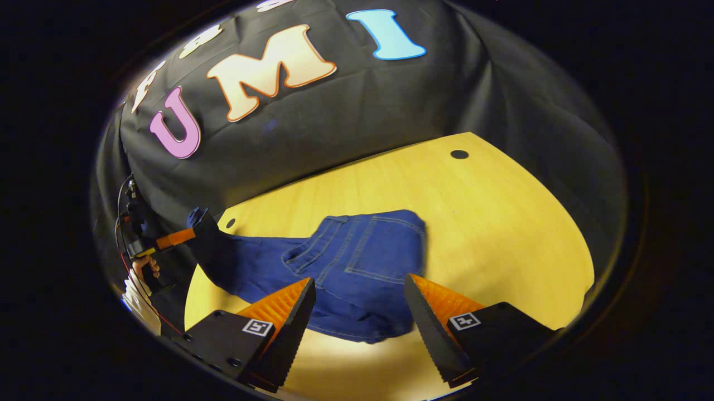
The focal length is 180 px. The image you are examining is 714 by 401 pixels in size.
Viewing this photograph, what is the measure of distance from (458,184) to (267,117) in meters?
0.573

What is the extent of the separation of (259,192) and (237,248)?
28.6 centimetres

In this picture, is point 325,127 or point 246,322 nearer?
point 246,322

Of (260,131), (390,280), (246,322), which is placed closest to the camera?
(246,322)

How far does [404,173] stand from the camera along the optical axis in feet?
1.532

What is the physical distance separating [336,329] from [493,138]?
34.12 inches

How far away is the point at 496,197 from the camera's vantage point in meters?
0.304

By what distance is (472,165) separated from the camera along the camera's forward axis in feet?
1.313

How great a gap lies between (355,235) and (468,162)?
37.5cm

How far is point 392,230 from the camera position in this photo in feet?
0.930

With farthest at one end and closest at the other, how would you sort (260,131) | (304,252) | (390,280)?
(260,131)
(304,252)
(390,280)

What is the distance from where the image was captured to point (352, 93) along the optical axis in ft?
1.391

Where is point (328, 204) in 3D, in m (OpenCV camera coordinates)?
(-0.076, -0.001, 0.477)

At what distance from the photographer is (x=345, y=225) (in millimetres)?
352

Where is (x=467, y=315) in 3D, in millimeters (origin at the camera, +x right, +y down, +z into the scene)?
(59, 68, 65)

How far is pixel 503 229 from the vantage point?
250mm

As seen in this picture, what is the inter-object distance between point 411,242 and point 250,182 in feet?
2.054

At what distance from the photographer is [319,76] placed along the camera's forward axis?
374mm

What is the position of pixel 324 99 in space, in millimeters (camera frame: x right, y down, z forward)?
(-95, -346, 429)

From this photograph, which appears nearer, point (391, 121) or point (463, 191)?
point (463, 191)

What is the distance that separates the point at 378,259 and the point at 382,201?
0.624ft

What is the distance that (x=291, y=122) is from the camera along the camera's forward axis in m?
0.466
